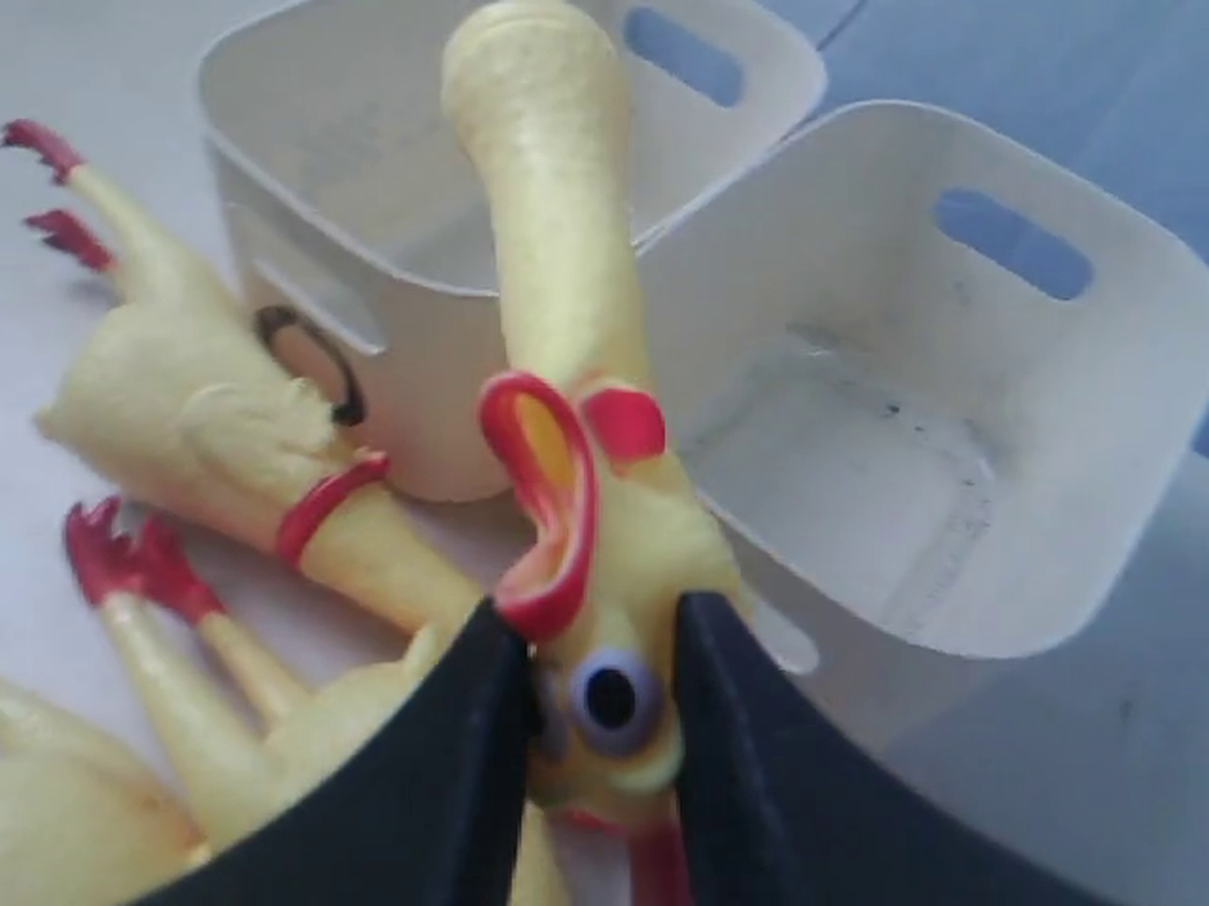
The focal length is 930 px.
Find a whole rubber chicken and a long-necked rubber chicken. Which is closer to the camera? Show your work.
Whole rubber chicken: pixel (174, 401), depth ≈ 32.6 cm
Long-necked rubber chicken: pixel (535, 95), depth ≈ 14.3 cm
Comparison: 14.3 < 32.6
Closer to the camera: long-necked rubber chicken
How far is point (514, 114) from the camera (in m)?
0.143
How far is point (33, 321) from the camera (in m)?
0.427
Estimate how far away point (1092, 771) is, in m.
0.383
